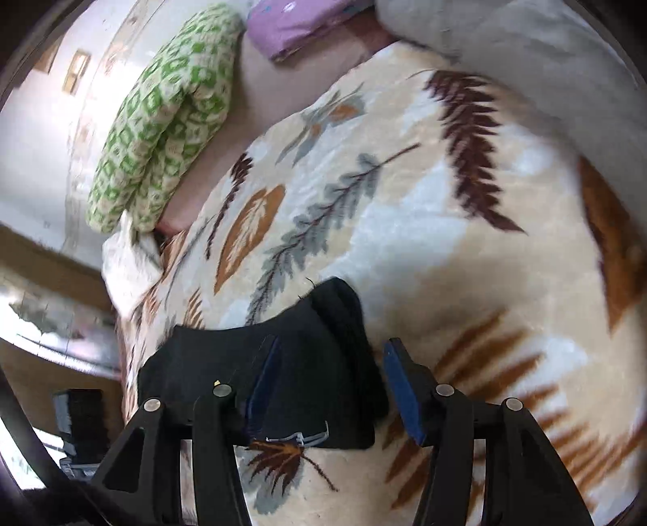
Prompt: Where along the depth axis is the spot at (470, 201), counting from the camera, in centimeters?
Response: That's 13.7 cm.

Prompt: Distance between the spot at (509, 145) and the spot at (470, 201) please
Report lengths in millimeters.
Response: My estimate is 60 mm.

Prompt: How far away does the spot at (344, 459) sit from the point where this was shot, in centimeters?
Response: Looks like 13.1 cm.

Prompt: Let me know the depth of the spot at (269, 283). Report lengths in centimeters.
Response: 24.7 cm, roughly.

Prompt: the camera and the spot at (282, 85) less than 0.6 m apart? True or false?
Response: true

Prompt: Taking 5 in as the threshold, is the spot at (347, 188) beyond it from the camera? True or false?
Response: true

